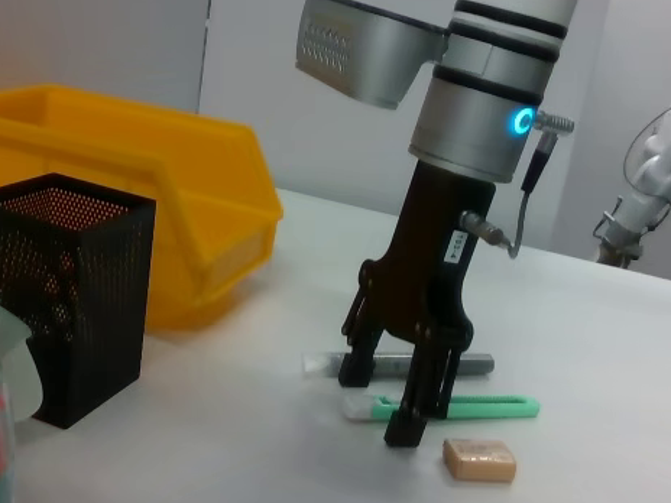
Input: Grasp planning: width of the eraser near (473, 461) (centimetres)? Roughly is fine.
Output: 2 centimetres
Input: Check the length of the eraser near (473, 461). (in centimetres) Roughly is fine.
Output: 4 centimetres
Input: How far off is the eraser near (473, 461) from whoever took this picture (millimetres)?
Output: 453 millimetres
